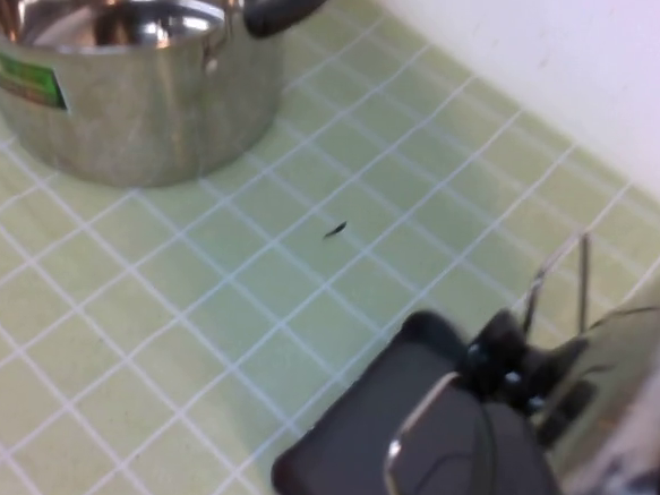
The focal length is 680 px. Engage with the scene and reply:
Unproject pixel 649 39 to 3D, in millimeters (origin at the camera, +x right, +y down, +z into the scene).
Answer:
(212, -138, 466)

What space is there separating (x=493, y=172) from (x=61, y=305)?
1.003ft

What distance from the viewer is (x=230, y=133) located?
0.47 m

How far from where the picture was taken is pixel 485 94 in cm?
54.1

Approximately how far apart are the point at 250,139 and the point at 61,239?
144 mm

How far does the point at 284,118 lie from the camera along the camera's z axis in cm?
51.5

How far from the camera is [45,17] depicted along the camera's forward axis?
1.696ft

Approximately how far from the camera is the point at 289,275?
0.44 m

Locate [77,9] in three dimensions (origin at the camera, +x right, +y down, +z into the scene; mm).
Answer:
(-191, -180, 530)

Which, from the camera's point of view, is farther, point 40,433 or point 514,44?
point 514,44

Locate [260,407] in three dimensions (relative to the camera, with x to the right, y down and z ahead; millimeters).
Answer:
(-40, 92, 395)

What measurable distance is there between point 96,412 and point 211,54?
0.21 meters

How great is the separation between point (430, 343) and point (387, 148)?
16.2 cm

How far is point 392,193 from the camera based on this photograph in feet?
1.59

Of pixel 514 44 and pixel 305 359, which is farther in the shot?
pixel 514 44

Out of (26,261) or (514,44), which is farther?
(514,44)

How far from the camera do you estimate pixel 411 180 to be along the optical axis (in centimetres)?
49.1

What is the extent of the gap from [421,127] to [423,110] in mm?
17

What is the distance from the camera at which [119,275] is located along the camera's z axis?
43.4 cm

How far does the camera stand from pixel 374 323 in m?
0.43

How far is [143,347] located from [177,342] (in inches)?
0.78
